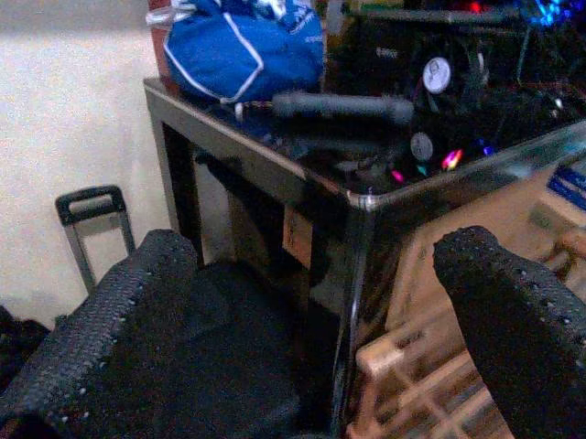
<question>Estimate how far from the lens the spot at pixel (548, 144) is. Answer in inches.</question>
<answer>Close to 20.2 in.</answer>
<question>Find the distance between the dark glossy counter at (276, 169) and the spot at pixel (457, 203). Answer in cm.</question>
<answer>Straight line: 21.7 cm.</answer>
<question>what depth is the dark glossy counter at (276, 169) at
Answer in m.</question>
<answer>It's 0.442 m away.</answer>
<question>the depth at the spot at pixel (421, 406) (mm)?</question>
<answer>Close to 416 mm.</answer>
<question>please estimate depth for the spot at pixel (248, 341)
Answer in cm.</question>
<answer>That's 72.9 cm.</answer>
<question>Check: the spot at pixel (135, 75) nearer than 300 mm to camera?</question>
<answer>Nope.</answer>
